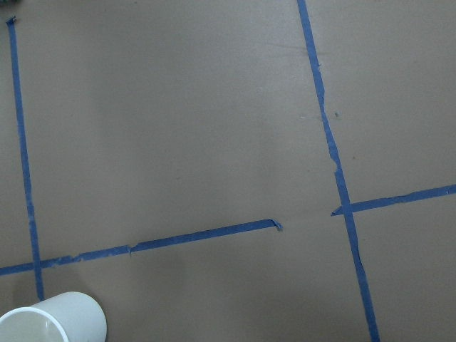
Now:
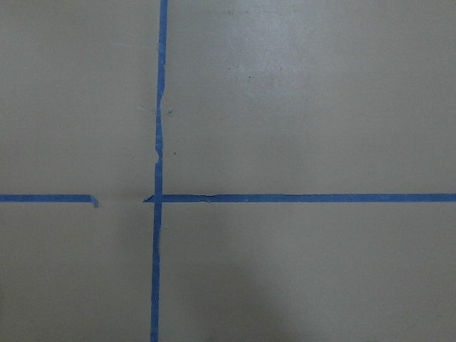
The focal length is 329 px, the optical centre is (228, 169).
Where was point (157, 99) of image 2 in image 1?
[320, 104]
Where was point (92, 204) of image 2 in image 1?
[275, 228]
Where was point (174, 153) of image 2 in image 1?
[353, 157]
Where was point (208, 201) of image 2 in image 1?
[403, 201]
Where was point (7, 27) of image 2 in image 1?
[141, 63]
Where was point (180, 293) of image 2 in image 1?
[397, 307]
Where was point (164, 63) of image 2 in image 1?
[318, 66]
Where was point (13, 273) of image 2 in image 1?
[205, 318]
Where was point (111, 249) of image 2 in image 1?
[308, 273]
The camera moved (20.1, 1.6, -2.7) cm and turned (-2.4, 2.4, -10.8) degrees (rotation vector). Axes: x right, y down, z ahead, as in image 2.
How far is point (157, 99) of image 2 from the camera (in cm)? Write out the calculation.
In image 1: (320, 104)
Lens distortion: small
Without the rotation = (320, 104) rotated by (2.4, -2.4, 10.8) degrees = (318, 108)
Parallax in x = 318 - 157 = 161 px
Pixels from centre = 318 - 228 = 90 px
Depth = (focal length * move right - pixels from centre * move ahead) / parallax = (329 * 20.1 - 90 * (-2.7)) / 161 = (6612.9 - (-243)) / 161 = 6855.9 / 161 = 42.6 cm
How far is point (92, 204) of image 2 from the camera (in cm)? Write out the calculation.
In image 1: (275, 228)
Lens distortion: small
Without the rotation = (275, 228) rotated by (2.4, -2.4, 10.8) degrees = (250, 220)
Parallax in x = 250 - 92 = 158 px
Pixels from centre = 250 - 228 = 22 px
Depth = (focal length * move right - pixels from centre * move ahead) / parallax = (329 * 20.1 - 22 * (-2.7)) / 158 = (6612.9 - (-59.4)) / 158 = 6672.3 / 158 = 42.2 cm
